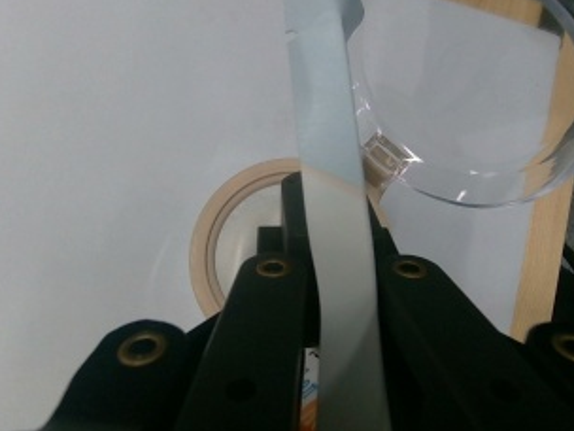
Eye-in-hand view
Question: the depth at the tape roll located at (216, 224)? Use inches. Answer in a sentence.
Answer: The distance from the camera to the tape roll located at (216, 224) is 6.3 in.

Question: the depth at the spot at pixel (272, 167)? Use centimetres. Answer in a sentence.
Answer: The spot at pixel (272, 167) sits 16.4 cm from the camera.

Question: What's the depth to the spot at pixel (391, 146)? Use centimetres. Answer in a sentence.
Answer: The spot at pixel (391, 146) sits 15.1 cm from the camera.

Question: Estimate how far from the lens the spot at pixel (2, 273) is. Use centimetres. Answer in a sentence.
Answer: Along the camera's viewing axis, the spot at pixel (2, 273) is 24.0 cm out.

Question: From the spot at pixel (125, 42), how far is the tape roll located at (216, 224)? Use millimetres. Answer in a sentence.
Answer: The segment joining the spot at pixel (125, 42) and the tape roll located at (216, 224) has a length of 182 mm.

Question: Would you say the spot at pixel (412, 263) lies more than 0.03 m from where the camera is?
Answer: Yes.

